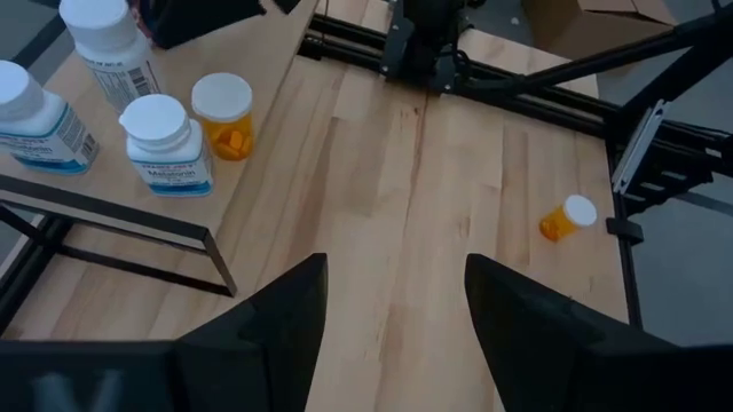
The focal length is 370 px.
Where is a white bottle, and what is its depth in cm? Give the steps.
Location: (112, 45)
Edge pixels: (86, 61), (140, 30)
Size in the image = sqrt((140 - 86)^2 + (61 - 30)^2) = 62 px
Physical size: about 4.6 cm
Distance = focal length * physical size / size in the image = 370 * 4.6 / 62 = 27.5 cm
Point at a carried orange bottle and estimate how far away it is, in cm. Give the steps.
Location: (222, 90)
Edge pixels: (221, 73), (224, 158)
Size in the image = sqrt((224 - 221)^2 + (158 - 73)^2) = 85 px
Physical size: about 7.1 cm
Distance = focal length * physical size / size in the image = 370 * 7.1 / 85 = 30.9 cm
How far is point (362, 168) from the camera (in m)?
0.537
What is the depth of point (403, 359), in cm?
43.4
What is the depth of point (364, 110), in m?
0.585
